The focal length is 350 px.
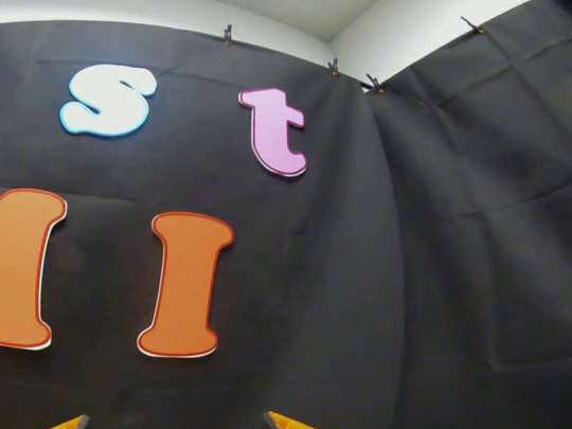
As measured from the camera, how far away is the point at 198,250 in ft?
1.982

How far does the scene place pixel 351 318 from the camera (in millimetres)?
667

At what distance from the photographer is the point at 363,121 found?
0.989m

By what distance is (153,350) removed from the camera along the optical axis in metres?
0.505

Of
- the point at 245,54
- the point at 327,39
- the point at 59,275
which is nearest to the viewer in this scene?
the point at 59,275

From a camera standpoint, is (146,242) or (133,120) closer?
(146,242)

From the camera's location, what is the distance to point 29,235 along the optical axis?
429 millimetres

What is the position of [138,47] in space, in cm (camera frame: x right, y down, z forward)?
(-32.7, -51.3, 73.0)

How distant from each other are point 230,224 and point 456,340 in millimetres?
536

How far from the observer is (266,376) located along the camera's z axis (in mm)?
604

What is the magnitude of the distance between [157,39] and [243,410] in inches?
41.14

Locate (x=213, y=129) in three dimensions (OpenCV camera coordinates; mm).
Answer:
(-149, -217, 730)

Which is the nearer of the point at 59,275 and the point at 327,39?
the point at 59,275

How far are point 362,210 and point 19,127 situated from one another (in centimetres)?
76.2

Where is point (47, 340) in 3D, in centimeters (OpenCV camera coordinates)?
(-36.8, 22.1, 40.1)

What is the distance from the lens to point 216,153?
70.7 cm

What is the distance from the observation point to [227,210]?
668mm

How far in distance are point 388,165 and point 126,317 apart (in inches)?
31.42

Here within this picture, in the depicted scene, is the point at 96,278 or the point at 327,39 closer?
the point at 96,278

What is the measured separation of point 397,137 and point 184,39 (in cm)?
67.8

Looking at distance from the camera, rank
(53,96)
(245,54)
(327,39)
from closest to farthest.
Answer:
(53,96), (245,54), (327,39)

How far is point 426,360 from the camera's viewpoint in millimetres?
616

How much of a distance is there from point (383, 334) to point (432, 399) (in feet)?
0.651
